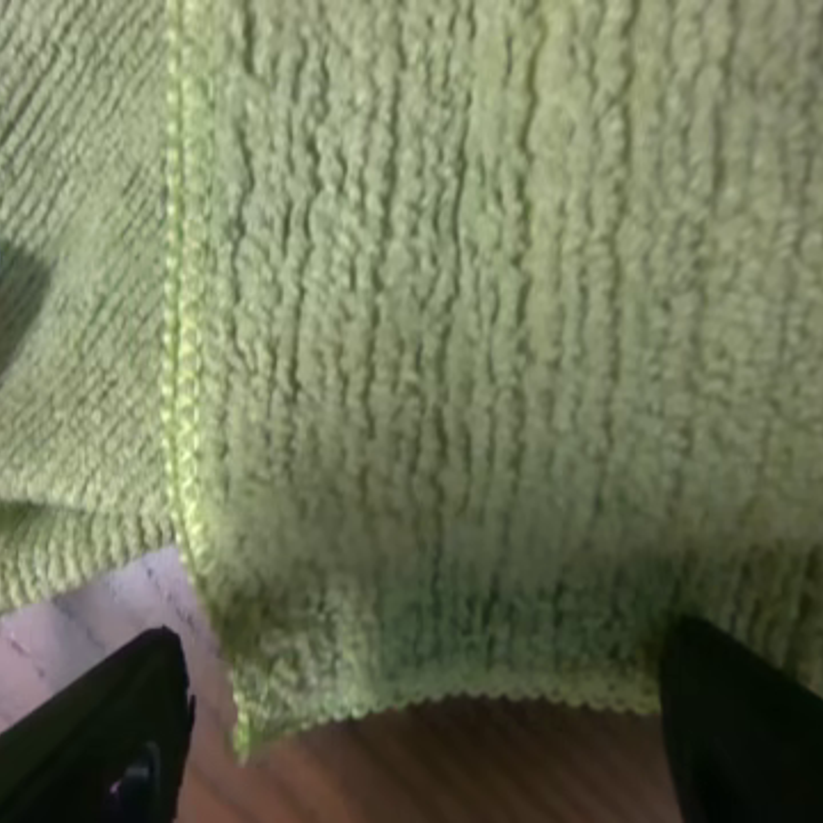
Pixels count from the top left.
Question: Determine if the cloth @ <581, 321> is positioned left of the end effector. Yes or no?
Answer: No

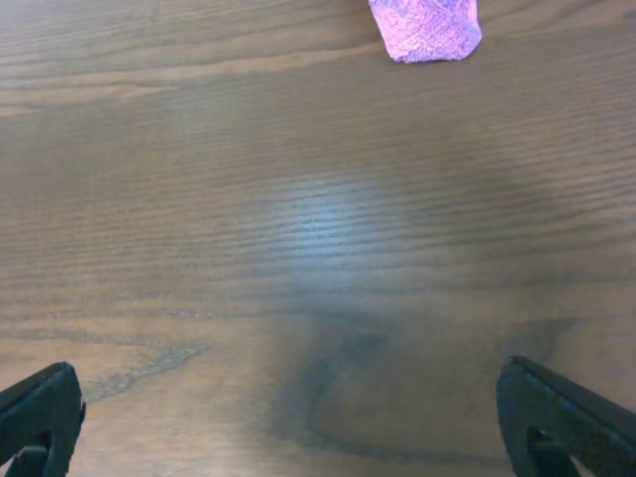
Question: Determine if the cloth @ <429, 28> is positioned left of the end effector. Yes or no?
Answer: No

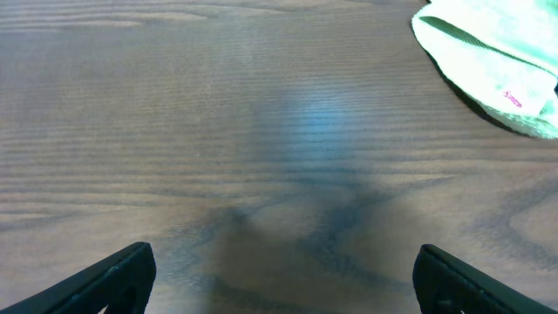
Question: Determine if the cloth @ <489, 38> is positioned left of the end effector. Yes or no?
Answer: No

